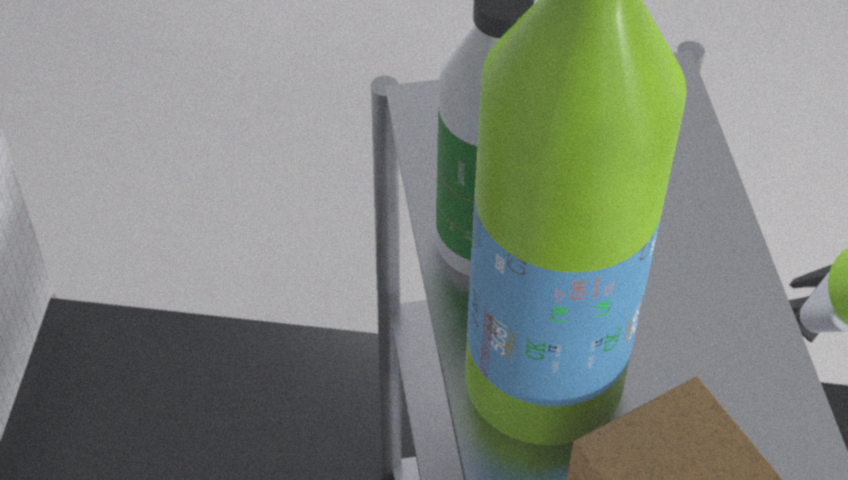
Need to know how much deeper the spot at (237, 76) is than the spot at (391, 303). ~1.51 meters
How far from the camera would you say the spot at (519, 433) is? ~0.78 meters
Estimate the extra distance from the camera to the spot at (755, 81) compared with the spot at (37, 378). ~1.24 meters
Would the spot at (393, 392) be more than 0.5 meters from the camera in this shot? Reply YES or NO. YES
